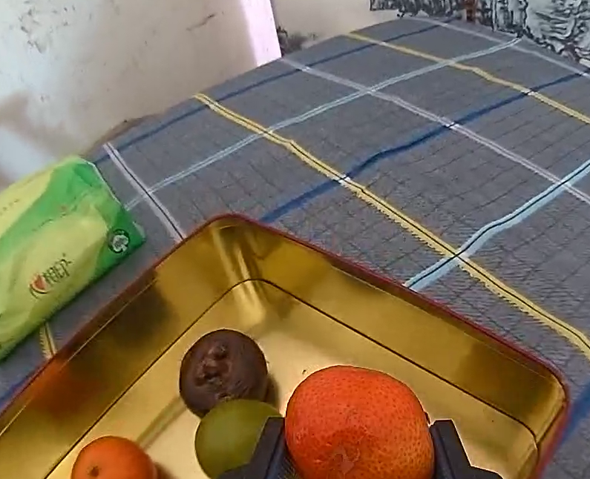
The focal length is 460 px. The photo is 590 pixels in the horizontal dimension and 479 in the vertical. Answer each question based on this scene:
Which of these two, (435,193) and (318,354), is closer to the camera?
(318,354)

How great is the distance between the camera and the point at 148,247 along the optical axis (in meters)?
0.295

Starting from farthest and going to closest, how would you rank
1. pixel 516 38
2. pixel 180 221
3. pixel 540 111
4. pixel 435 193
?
pixel 516 38, pixel 540 111, pixel 180 221, pixel 435 193

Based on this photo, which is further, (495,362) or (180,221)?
(180,221)

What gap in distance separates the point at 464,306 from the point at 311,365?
0.265 feet

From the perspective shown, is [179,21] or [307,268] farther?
[179,21]

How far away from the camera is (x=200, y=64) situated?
1005mm

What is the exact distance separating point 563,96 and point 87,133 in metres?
0.903

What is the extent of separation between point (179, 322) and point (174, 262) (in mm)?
35

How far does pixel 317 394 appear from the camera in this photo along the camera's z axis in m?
0.102

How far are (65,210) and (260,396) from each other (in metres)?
0.176

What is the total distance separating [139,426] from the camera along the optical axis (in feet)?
0.644

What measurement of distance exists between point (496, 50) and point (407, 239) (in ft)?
1.141

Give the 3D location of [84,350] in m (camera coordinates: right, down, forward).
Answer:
(-0.095, 0.045, 0.183)

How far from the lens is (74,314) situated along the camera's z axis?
0.866 ft

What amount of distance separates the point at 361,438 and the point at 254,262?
0.148 meters

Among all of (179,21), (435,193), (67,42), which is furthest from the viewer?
(179,21)

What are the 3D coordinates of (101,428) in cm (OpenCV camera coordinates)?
(-9.9, 8.8, 19.8)

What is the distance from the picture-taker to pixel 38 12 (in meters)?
0.724

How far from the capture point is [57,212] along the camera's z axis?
0.857 feet

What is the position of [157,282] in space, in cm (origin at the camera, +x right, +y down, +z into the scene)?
(-6.4, 1.8, 20.5)

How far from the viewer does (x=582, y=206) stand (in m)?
0.251

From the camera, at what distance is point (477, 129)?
1.094ft
